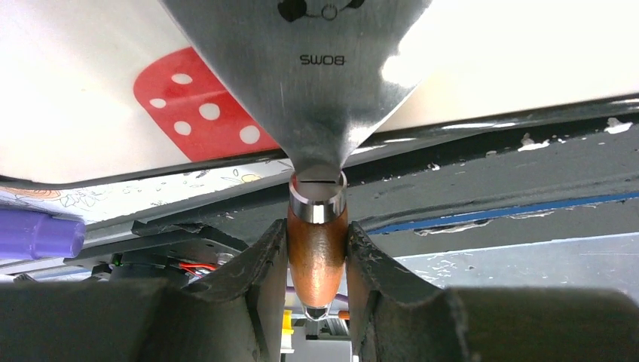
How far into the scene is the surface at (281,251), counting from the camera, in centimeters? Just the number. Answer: 10.9
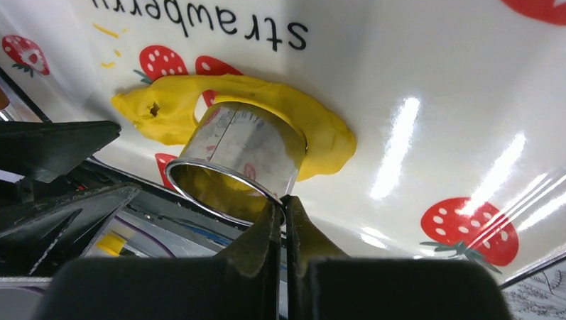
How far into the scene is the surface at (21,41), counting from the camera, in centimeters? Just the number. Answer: 19.9
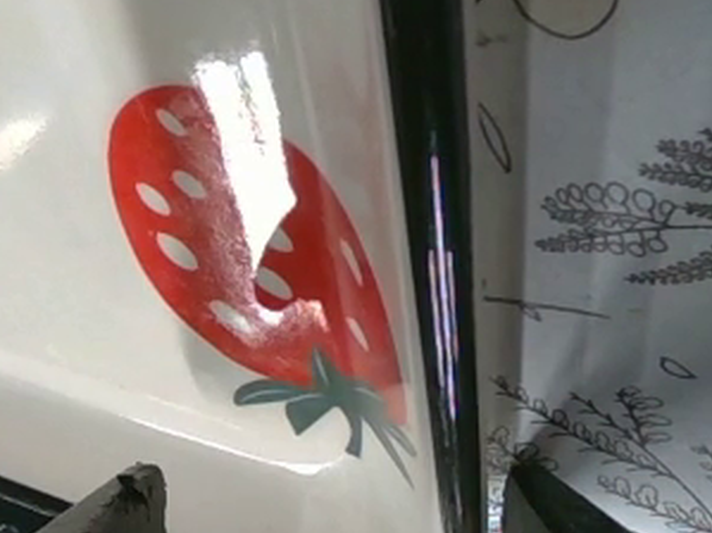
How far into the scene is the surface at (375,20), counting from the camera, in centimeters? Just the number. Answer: 8.7
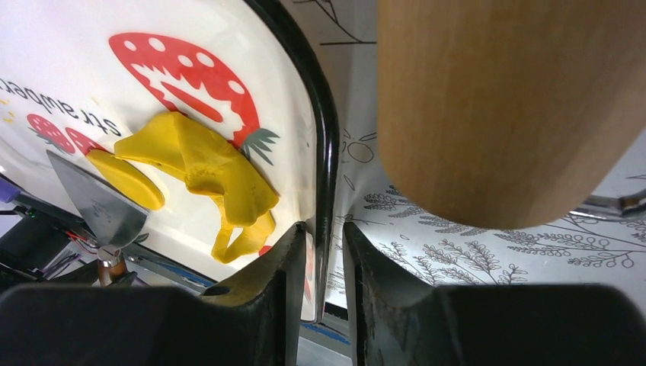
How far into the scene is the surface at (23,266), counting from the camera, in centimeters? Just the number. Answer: 41.6
